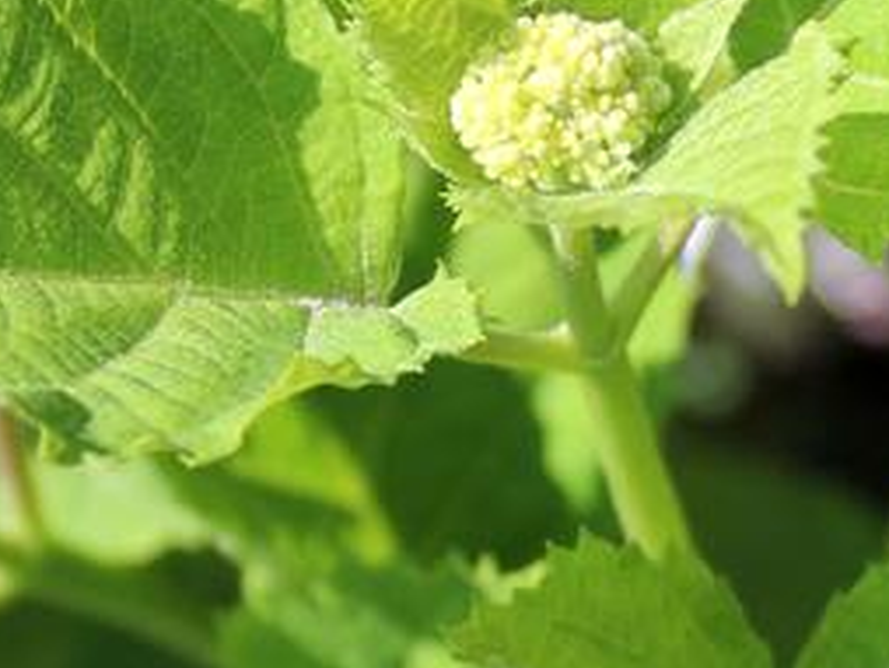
### Can you estimate how wide the white flower bud at pixel column 561, row 103 actually is, in m?
0.018

